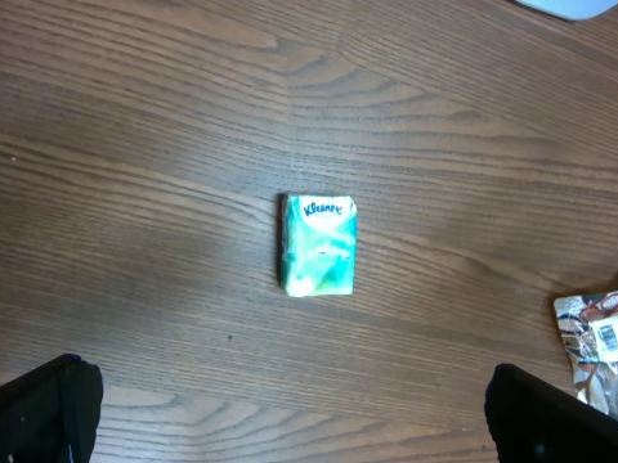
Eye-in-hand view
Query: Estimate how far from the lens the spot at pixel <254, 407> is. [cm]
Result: Approximately 33.6 centimetres.
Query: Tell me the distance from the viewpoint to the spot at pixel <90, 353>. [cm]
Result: Approximately 29.8 centimetres.
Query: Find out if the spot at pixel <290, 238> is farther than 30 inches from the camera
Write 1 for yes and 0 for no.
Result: 0
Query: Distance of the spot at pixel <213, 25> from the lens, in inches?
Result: Approximately 11.9 inches.
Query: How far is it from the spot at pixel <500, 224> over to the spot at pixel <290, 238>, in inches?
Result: Approximately 8.0 inches.
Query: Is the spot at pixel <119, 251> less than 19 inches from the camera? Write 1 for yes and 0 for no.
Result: 1
